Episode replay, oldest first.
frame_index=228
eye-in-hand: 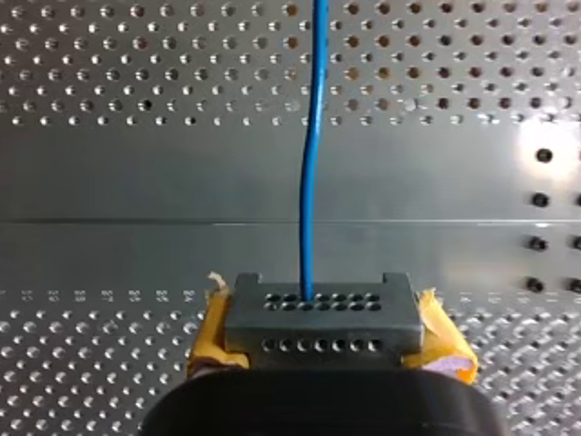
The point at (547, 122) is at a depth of 35.9 cm.
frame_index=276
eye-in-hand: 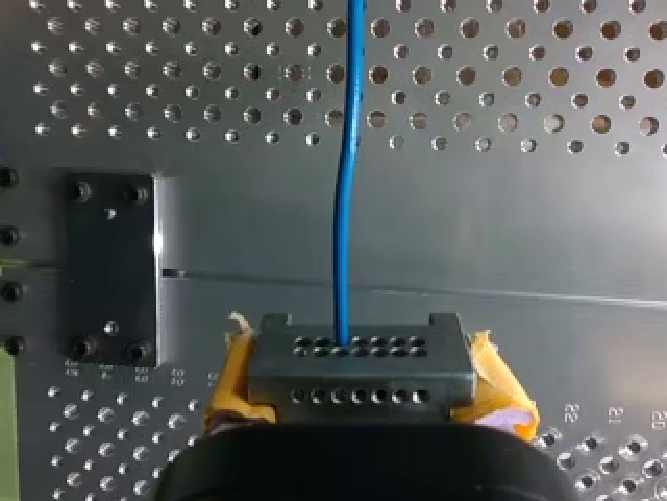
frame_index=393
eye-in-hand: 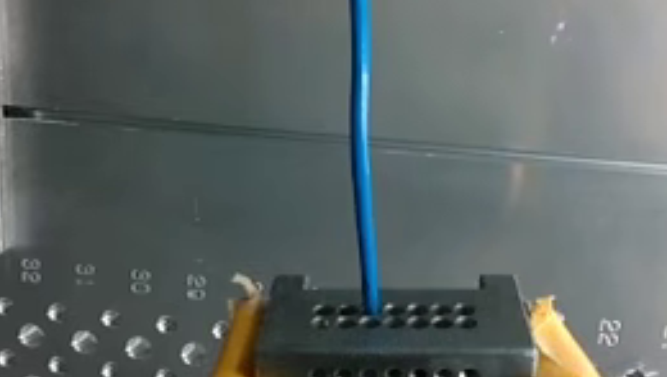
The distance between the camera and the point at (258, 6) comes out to 24.8 cm.
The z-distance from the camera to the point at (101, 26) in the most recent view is 25.9 cm.
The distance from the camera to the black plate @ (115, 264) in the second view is 32.5 cm.
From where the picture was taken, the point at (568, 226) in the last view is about 24.2 cm away.
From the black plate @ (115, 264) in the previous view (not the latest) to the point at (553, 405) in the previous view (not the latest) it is 23.0 cm.
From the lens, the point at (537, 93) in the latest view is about 23.7 cm away.
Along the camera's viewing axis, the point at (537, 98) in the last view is 23.7 cm out.
